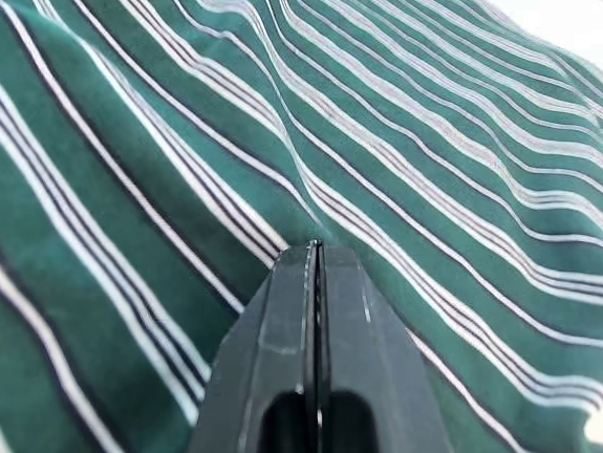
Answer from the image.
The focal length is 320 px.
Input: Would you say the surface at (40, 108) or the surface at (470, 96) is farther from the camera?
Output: the surface at (470, 96)
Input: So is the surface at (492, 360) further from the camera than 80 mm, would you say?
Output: yes
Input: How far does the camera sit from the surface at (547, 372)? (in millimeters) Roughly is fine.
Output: 95 mm
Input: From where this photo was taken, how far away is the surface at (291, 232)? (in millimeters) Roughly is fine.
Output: 97 mm
